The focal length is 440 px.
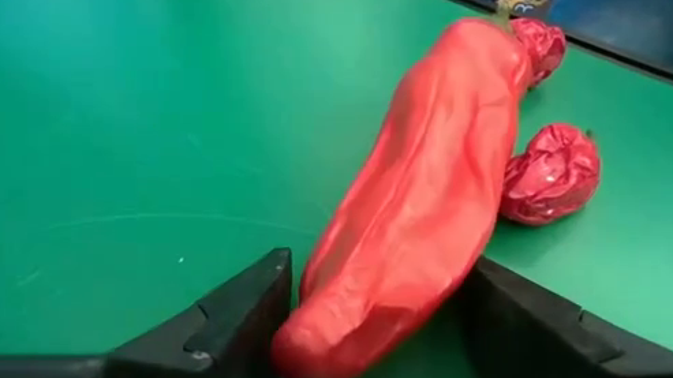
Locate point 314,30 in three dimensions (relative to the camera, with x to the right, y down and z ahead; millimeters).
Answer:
(-10, -70, 196)

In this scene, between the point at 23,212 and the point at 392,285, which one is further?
the point at 23,212

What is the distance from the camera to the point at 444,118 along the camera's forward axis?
0.10m

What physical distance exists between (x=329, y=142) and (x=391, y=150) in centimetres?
4.9

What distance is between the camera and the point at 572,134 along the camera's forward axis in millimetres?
122

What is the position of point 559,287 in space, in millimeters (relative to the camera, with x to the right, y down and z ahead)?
(56, 25, 111)

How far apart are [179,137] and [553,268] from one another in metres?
0.12

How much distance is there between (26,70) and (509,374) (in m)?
0.19

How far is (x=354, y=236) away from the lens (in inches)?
3.45

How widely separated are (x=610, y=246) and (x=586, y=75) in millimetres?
90

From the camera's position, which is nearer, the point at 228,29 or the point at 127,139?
the point at 127,139

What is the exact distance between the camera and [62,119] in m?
0.15

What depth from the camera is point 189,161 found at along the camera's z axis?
0.14 meters

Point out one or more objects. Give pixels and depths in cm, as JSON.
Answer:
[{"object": "smaller red chili", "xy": [552, 172], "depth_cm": 11.6}, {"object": "long red chili pepper", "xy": [422, 197], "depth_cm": 8.9}]

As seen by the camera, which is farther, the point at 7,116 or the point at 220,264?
the point at 7,116

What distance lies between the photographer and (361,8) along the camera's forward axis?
0.21m

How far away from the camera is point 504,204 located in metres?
0.12

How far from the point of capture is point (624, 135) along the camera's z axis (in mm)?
153
